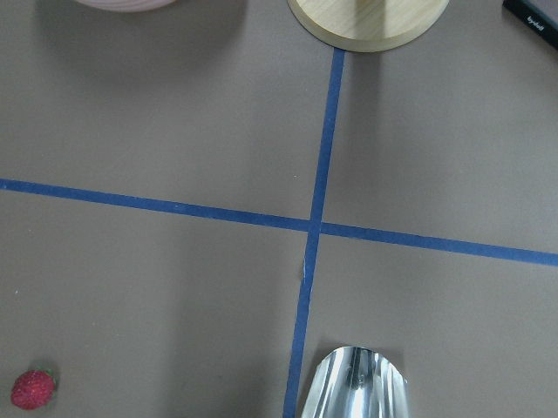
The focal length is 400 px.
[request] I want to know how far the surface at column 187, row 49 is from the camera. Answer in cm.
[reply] about 36.8 cm
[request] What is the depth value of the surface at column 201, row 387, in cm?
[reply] about 34.6 cm
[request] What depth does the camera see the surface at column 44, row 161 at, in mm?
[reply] about 371 mm
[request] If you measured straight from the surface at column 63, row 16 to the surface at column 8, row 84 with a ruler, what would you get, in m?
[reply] about 0.082 m
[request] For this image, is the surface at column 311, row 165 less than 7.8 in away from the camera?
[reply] no
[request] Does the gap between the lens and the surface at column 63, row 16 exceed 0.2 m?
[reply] yes
